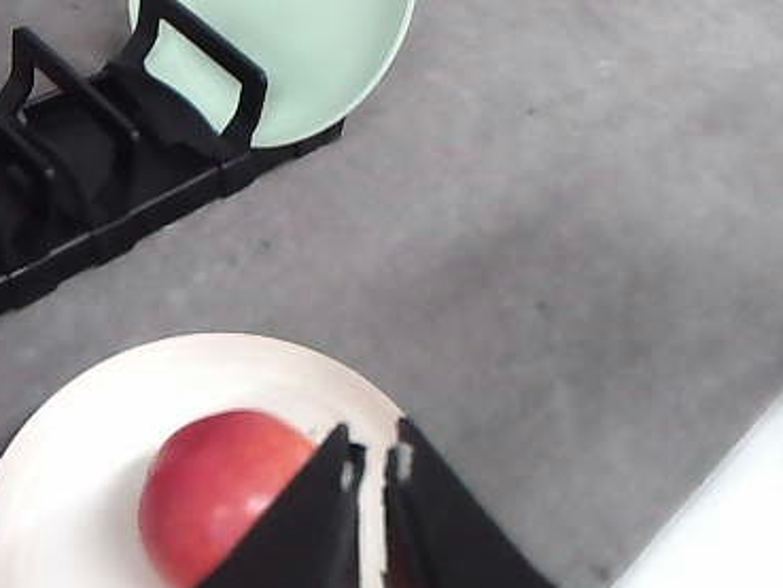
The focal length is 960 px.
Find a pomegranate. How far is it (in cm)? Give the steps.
Location: (215, 489)
Opposite edges: (149, 553), (269, 414)
Span in pixels = √((269 - 149)² + (553 - 414)²) = 184 px
Actual span ≈ 7.3 cm
Distance = focal length · actual span / span in pixels = 960 · 7.3 / 184 = 38.1 cm
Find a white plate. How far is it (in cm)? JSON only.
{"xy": [73, 506], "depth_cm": 42.1}
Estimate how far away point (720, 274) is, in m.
0.633
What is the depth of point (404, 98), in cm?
68.9
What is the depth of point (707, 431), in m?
0.540
